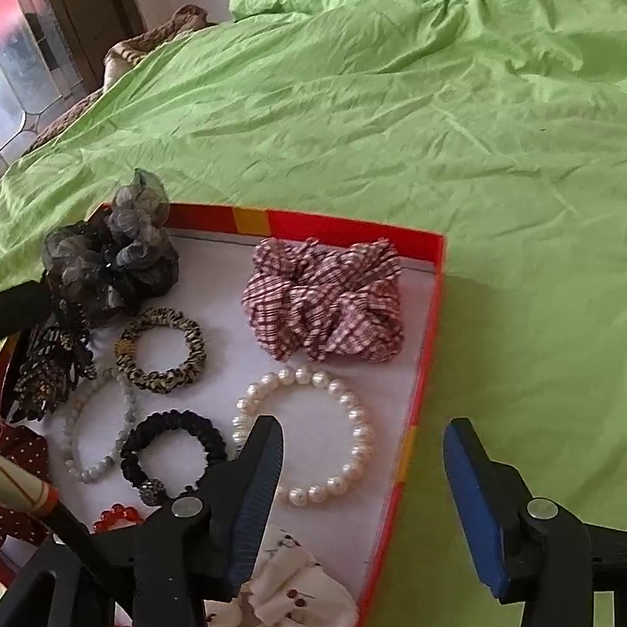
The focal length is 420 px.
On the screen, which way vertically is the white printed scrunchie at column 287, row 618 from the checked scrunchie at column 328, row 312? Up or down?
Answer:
down
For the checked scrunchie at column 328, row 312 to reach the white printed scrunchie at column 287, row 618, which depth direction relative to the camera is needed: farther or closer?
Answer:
closer
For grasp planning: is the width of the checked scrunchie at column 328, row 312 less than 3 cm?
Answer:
no
